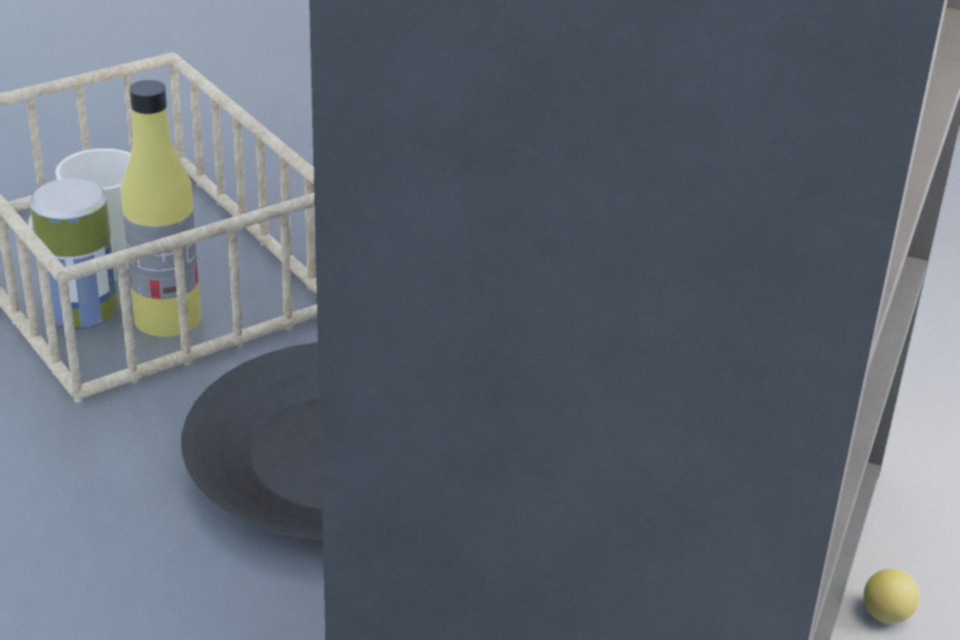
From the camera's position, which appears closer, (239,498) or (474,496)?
(474,496)

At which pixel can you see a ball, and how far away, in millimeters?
(891,596), 1152 millimeters

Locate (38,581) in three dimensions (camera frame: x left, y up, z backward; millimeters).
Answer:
(324, -192, -1180)

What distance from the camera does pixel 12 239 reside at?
61.62 inches

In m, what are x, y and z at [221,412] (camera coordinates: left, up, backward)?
(0.213, -0.076, -1.328)

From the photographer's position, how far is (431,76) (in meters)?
0.739

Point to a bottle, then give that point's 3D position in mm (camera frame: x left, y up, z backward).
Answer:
(157,215), at (274, 89, -1370)

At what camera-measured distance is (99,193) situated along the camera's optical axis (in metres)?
1.404

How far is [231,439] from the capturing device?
1309 mm

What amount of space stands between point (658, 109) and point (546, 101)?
52 millimetres

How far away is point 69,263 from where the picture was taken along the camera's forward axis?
4.595 ft

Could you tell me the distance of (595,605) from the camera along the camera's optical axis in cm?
87.7

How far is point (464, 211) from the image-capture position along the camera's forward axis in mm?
772

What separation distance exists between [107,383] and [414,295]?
624 millimetres

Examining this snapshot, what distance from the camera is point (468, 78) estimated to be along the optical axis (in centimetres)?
73.2

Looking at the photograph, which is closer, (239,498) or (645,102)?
(645,102)

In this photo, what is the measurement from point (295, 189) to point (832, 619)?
0.760m

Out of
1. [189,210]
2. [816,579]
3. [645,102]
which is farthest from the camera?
[189,210]

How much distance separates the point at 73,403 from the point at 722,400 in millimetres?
742
